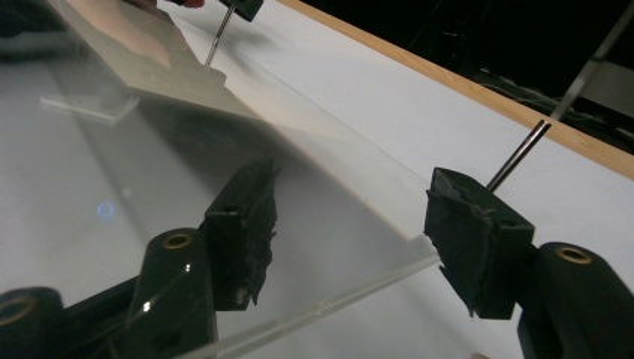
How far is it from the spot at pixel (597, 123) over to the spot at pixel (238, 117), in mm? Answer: 2020mm
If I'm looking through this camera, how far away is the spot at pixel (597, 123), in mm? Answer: 1618mm
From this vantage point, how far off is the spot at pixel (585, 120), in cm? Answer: 162.1cm
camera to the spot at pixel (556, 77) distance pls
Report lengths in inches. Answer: 66.1in
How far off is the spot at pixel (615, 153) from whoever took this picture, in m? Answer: 0.321m
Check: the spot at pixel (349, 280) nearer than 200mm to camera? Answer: yes
